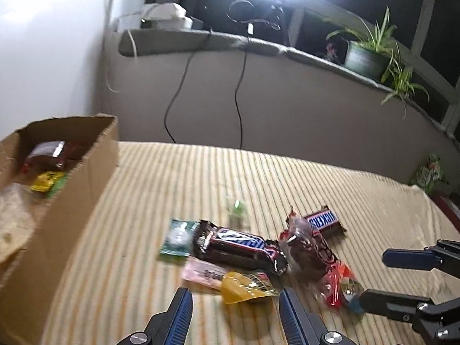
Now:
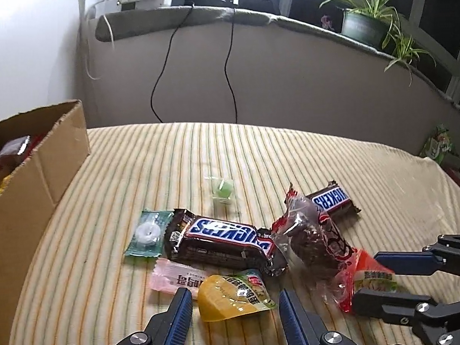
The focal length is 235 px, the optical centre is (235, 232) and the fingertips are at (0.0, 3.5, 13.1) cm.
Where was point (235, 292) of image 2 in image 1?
[249, 283]
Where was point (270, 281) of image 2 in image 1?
[274, 279]
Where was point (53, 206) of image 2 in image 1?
[91, 207]
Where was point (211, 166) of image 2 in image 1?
[226, 187]
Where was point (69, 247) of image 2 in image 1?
[109, 244]
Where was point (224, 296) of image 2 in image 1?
[241, 285]
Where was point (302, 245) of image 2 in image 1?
[299, 252]
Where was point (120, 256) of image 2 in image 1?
[155, 253]
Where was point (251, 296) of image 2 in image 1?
[261, 286]
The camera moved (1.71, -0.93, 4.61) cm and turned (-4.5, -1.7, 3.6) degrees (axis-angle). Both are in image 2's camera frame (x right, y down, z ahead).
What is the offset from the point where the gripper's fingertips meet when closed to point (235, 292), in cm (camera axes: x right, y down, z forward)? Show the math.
Match in image 1: (249, 283)
Lens distortion: small
Corrected for the turn = (249, 283) rotated by (4.5, 1.7, -3.6) degrees = (258, 263)
Disparity in y = 263 - 292 = -29 px
Pixels from centre = 263 - 232 = 31 px
Depth = (focal length × move down - pixels from centre × move ahead) / disparity = (235 × (-0.93) - 31 × 4.61) / (-29) = (-218.55 - 142.91) / (-29) = -361.46 / (-29) = 12.5 cm
Right of the camera = (x - centre x) × depth / focal length = (235 - 235) × 12.5 / 235 = 0.0 cm
Down from the camera = (y - centre y) × depth / focal length = (292 - 232) × 12.5 / 235 = 3.2 cm
From the fingertips = (right, down, depth) - fingertips = (0.0, 3.2, 12.5) - (0.0, 3.5, 13.1) = (0.0, -0.3, -0.6) cm
Is that point where the fingertips would close? yes
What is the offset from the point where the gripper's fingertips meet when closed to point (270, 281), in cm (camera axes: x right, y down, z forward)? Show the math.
Match in image 1: (274, 279)
Lens distortion: small
Corrected for the turn = (274, 279) rotated by (4.5, 1.7, -3.6) degrees = (283, 258)
Disparity in y = 258 - 281 = -23 px
Pixels from centre = 258 - 232 = 26 px
Depth = (focal length × move down - pixels from centre × move ahead) / disparity = (235 × (-0.93) - 26 × 4.61) / (-23) = (-218.55 - 119.86) / (-23) = -338.41 / (-23) = 14.7 cm
Right of the camera = (x - centre x) × depth / focal length = (270 - 235) × 14.7 / 235 = 2.2 cm
Down from the camera = (y - centre y) × depth / focal length = (281 - 232) × 14.7 / 235 = 3.1 cm
From the fingertips = (right, down, depth) - fingertips = (2.2, 3.1, 14.7) - (0.0, 3.5, 13.1) = (2.2, -0.4, 1.6) cm
Is that point where the fingertips would close? no
